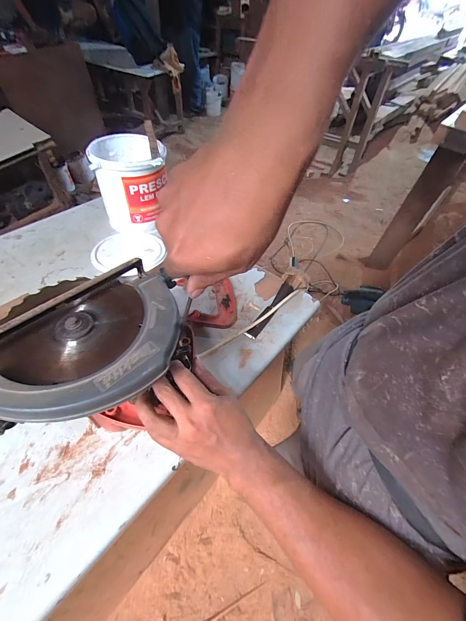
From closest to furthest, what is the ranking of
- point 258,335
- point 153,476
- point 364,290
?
point 153,476 → point 258,335 → point 364,290

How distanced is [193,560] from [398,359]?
40.38 inches

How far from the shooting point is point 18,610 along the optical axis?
30.7cm

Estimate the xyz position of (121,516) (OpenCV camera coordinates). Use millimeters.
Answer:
(-148, 273, 375)

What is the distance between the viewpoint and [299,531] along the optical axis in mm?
280

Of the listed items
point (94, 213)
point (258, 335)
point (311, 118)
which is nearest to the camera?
point (311, 118)

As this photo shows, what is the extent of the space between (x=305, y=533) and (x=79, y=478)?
31.0cm

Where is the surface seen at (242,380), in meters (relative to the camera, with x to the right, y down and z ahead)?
(0.018, 0.129, 0.524)

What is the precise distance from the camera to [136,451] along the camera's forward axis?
0.424 meters

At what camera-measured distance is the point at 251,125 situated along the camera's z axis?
6.61 inches

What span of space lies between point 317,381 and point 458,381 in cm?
21.0

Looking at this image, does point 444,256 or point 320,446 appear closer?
point 444,256

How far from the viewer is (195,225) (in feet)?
0.630

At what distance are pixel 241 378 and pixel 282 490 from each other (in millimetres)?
236

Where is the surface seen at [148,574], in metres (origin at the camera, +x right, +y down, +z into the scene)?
(-0.254, 0.794, 0.851)

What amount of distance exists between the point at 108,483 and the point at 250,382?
267 millimetres

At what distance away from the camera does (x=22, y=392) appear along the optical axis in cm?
25.4

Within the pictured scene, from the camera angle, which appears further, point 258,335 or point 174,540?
point 174,540

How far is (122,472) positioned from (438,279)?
1.500 ft

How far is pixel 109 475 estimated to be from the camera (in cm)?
40.2

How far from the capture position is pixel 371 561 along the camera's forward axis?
0.249 m

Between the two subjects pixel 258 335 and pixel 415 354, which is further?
pixel 258 335

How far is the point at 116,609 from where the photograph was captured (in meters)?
0.788
